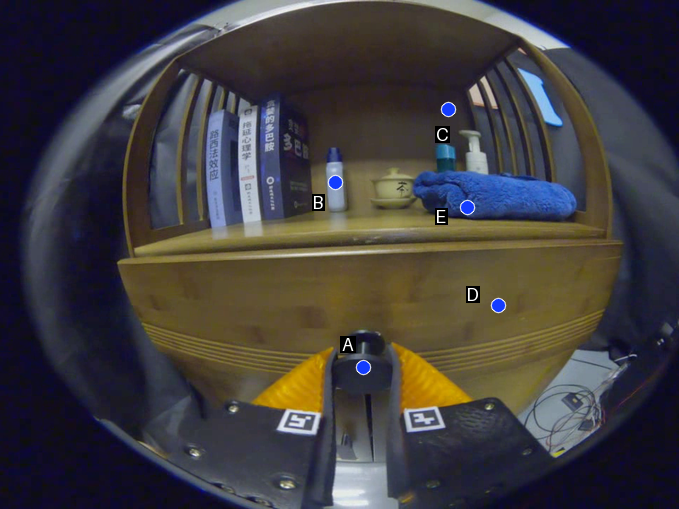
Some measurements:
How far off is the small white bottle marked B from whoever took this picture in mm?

about 394 millimetres

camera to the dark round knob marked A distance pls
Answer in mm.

about 116 millimetres

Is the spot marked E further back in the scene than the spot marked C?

no

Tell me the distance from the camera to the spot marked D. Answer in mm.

about 137 millimetres

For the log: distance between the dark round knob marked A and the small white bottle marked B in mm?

about 355 millimetres

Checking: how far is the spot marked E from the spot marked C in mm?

about 425 millimetres

